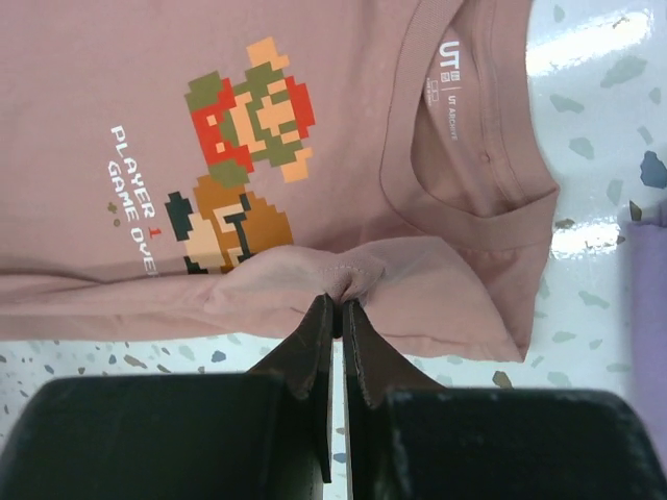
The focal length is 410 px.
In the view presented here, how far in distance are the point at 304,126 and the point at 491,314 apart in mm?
176

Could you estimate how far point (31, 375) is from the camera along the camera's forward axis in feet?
1.690

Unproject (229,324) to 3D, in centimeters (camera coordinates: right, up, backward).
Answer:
(-9.8, -6.0, -36.0)

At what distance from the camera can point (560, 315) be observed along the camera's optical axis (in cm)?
26.5

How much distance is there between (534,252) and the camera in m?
0.257

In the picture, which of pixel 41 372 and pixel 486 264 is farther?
pixel 41 372

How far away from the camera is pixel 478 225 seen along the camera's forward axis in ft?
0.862

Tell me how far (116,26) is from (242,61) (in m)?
0.115

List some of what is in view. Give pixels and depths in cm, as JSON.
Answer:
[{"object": "collar", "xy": [469, 208], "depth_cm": 26.3}, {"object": "cloth", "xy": [349, 277], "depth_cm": 14.6}]

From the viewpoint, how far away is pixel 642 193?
0.228 meters

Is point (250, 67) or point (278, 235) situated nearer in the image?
point (250, 67)

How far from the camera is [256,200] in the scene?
31.6 cm

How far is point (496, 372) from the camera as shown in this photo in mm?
293

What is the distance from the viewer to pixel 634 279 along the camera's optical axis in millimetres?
228

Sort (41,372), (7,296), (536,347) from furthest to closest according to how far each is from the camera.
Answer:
(41,372) > (7,296) > (536,347)

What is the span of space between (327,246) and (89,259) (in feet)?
0.857

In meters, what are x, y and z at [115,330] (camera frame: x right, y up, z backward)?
(-0.234, -0.077, -0.420)

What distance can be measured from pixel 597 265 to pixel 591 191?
0.151 feet
